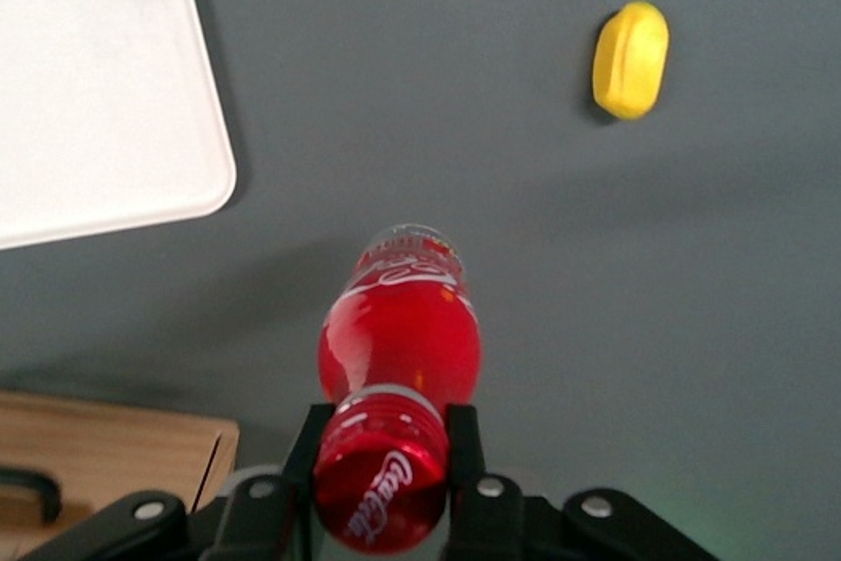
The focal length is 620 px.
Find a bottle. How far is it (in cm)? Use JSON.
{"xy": [398, 344], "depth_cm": 16.8}
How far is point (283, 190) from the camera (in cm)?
47.5
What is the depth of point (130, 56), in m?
0.431
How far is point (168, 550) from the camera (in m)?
0.101
